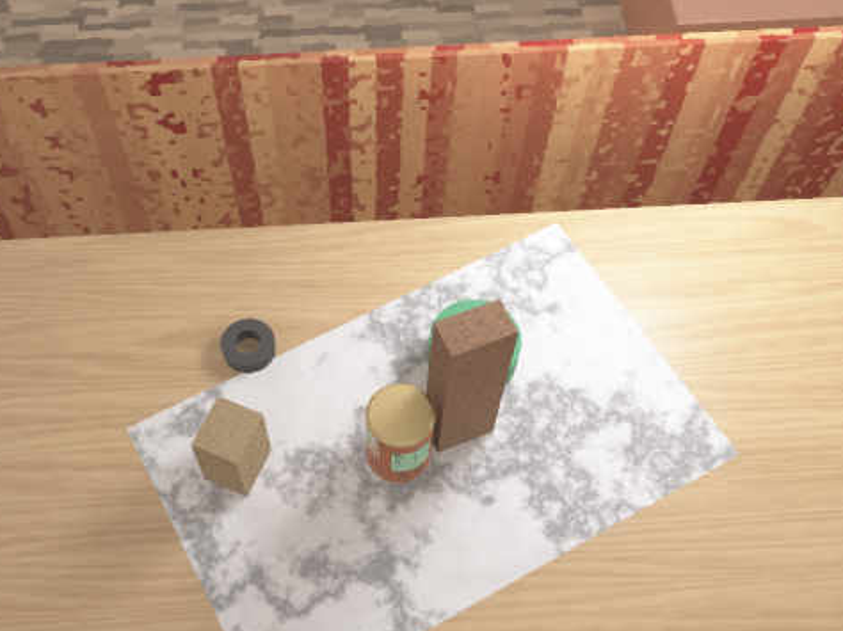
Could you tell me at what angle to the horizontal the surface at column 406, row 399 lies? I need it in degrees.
about 0°

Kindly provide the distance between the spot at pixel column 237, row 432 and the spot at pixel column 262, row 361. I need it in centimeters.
about 15.3 cm

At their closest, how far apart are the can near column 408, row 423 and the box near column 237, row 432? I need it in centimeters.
about 10.9 cm

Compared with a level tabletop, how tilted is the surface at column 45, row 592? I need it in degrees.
about 0°

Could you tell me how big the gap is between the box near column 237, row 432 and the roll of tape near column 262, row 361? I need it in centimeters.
about 8.0 cm

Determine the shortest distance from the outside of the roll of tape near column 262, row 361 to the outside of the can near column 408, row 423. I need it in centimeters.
about 15.6 cm

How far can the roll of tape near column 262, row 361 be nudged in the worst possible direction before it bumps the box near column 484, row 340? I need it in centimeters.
about 19.8 cm

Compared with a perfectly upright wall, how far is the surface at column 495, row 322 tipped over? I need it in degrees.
about 90°

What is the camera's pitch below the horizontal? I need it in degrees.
about 59°

